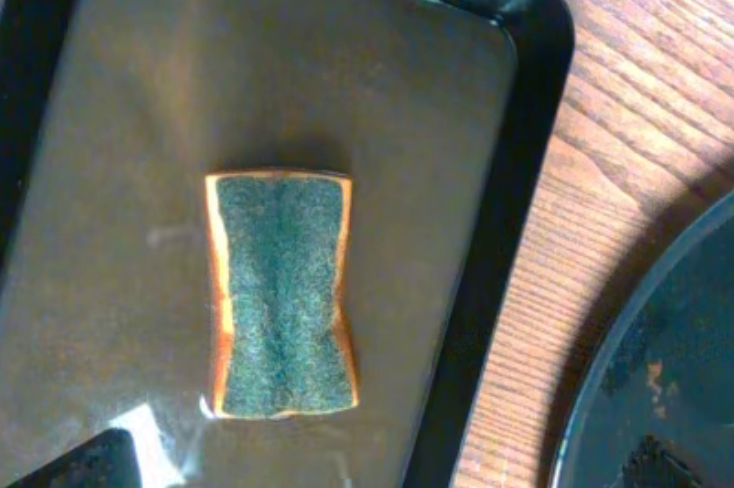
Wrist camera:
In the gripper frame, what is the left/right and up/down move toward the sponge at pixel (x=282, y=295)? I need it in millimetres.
37 mm to the left and 40 mm down
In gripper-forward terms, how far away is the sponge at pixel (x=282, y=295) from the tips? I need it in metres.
around 0.12 m
